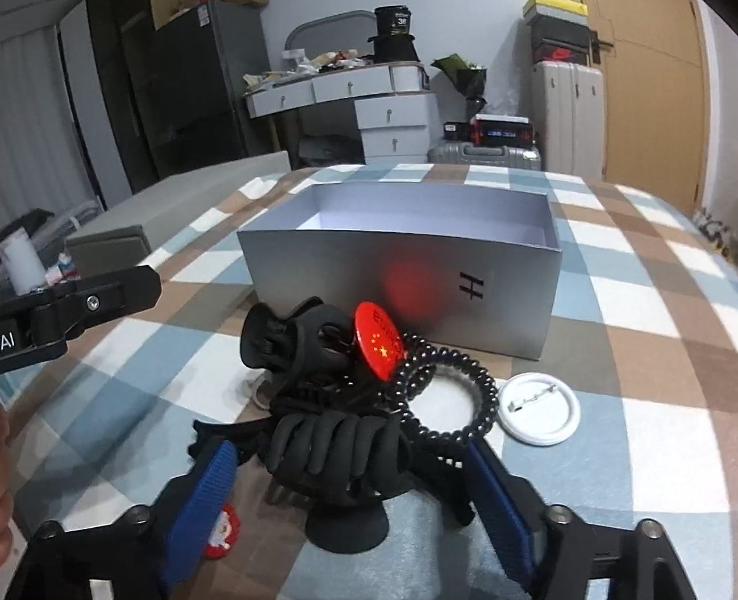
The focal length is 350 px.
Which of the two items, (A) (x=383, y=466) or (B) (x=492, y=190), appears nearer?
(A) (x=383, y=466)

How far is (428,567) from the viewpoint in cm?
9.4

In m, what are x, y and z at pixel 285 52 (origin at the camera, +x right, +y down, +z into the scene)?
(-0.425, -1.385, 1.537)

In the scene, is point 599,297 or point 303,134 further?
point 303,134

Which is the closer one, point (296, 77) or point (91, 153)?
point (296, 77)

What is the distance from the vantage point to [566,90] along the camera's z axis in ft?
3.718

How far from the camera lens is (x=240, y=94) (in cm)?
169.3

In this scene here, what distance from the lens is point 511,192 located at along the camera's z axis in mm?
218

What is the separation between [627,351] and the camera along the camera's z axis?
0.167 meters

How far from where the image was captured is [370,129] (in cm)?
159.7

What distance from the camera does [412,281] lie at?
0.177 meters

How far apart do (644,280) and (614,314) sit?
76 mm

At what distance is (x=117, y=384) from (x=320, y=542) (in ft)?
0.611

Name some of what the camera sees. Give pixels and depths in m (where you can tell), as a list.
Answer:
- open silver box (399, 282): 0.181 m
- small red Santa charm (222, 533)
- black coil hair tie (447, 390)
- red round badge (380, 349): 0.160 m
- white badge (541, 408): 0.144 m

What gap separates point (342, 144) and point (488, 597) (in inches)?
82.61

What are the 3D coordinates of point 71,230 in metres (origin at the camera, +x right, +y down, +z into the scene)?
(-1.393, -0.397, 1.201)

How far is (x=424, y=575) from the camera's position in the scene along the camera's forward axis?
0.301ft

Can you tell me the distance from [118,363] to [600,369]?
325mm
